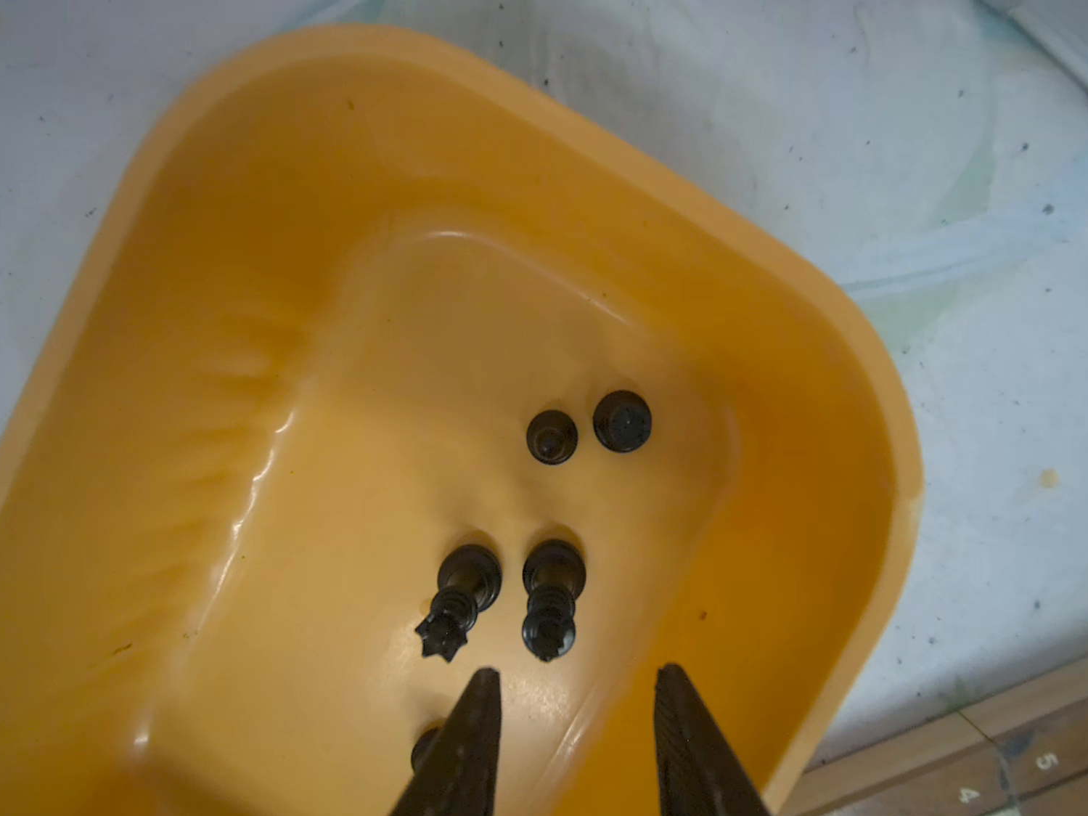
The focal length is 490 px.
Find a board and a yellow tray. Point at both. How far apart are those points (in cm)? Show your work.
Board: at (1031, 724), depth ~ 14.5 cm
Yellow tray: at (202, 302), depth ~ 11.5 cm
Difference in the image plane ~ 24.9 cm
Depth difference = 14.5 - 11.5 = 3.0 cm
Straight-line distance = sqrt(difference in the image plane**2 + depth difference**2) = sqrt(24.9**2 + 3.0**2) = 25.1 cm
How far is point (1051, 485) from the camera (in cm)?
15.6
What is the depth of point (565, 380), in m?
0.152
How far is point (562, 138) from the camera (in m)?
0.090
